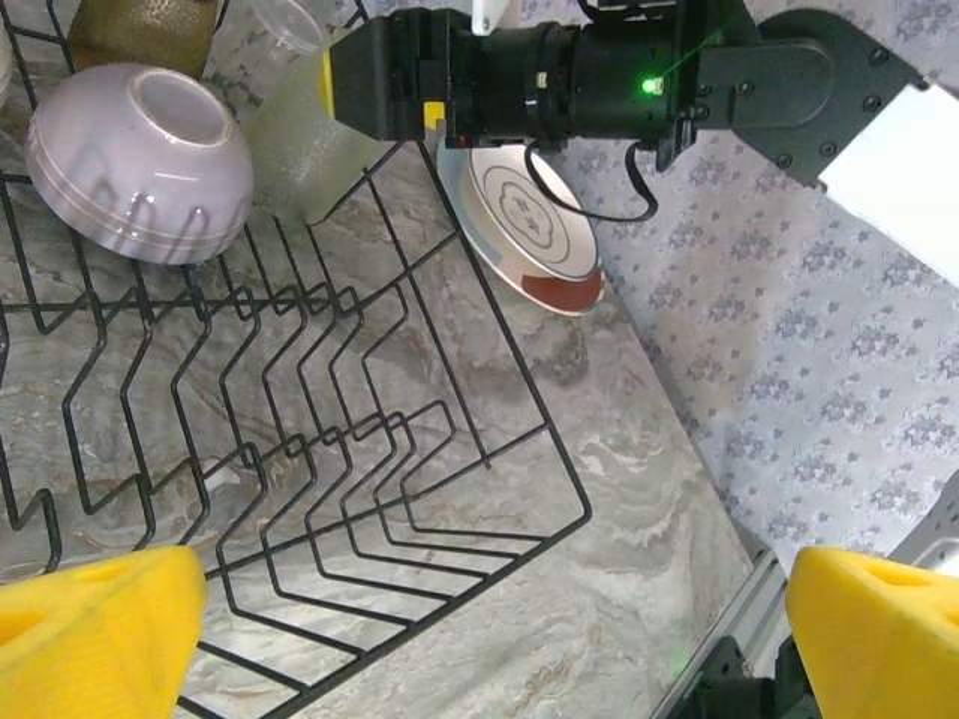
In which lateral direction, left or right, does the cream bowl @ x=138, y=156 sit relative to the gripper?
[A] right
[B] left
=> B
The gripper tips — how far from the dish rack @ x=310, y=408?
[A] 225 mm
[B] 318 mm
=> B
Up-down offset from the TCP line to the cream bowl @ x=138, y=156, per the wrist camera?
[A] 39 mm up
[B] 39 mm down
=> A
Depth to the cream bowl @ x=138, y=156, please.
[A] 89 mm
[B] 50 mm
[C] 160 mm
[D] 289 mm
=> D
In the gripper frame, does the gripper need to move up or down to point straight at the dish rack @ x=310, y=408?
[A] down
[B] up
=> A
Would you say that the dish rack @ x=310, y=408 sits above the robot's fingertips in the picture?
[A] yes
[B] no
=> A
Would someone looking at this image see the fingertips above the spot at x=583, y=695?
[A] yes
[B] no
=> A
